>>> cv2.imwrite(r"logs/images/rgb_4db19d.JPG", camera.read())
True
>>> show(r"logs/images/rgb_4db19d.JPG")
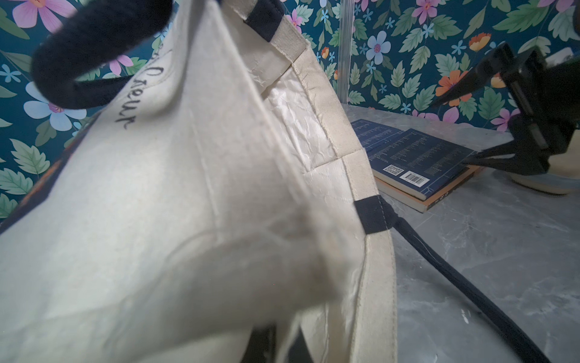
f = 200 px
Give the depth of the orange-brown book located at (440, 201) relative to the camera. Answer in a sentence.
From the viewpoint of this photo, the orange-brown book located at (440, 201) is 31.7cm away.

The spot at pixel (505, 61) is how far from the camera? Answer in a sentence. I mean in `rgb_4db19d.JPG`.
The spot at pixel (505, 61) has a depth from the camera of 22.9cm.

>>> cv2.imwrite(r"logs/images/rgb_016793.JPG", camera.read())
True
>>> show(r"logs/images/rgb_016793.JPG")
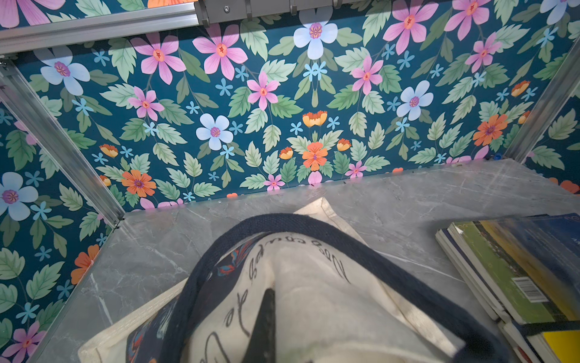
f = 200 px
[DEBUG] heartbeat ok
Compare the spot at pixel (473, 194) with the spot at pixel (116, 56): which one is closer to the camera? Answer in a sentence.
Measured from the camera, the closer of the spot at pixel (473, 194) and the spot at pixel (116, 56) is the spot at pixel (116, 56).

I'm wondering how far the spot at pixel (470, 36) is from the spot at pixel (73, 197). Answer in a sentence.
distance from the spot at pixel (73, 197) to the spot at pixel (470, 36) is roughly 95.2cm

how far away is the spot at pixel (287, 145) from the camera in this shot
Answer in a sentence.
In camera coordinates, the spot at pixel (287, 145) has a depth of 53.0cm.

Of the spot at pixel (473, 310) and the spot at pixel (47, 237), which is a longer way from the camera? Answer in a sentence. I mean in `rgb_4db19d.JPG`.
Comparing the spot at pixel (473, 310) with the spot at pixel (47, 237), the object at greater depth is the spot at pixel (473, 310).

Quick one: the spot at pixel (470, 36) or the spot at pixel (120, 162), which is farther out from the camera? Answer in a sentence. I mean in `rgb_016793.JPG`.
Depth comparison of the spot at pixel (120, 162) and the spot at pixel (470, 36): the farther is the spot at pixel (120, 162).

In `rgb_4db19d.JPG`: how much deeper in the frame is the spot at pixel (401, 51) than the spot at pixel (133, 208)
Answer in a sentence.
The spot at pixel (401, 51) is farther from the camera than the spot at pixel (133, 208) by 53.4cm.

